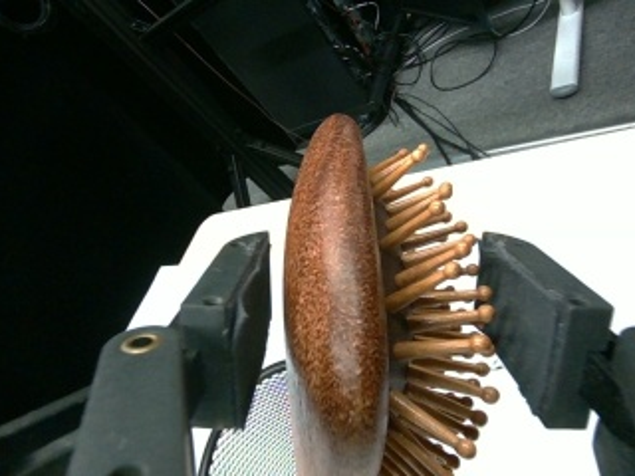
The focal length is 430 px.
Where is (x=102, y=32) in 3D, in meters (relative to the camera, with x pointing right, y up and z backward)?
(-0.572, 0.548, -1.170)

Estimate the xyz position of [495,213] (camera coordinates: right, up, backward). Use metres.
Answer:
(0.138, 0.019, -0.328)

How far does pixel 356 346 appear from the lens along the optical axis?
0.226 feet

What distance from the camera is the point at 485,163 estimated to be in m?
0.36

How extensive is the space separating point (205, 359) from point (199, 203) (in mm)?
1537

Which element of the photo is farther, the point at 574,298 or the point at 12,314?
the point at 12,314

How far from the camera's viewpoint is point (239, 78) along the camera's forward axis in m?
1.48

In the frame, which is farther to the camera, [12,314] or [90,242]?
[90,242]

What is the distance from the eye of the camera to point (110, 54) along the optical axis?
1298mm

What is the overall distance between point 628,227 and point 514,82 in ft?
4.14

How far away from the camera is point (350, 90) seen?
61.03 inches

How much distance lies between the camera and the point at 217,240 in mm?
552

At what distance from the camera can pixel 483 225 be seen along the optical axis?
1.075 ft

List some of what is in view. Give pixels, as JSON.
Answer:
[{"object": "brush", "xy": [340, 308]}]

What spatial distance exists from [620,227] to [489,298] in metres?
0.21

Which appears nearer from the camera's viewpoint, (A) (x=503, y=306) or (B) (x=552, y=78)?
(A) (x=503, y=306)

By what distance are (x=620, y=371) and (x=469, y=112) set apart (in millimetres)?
1448

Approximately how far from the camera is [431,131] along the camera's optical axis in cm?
140.4
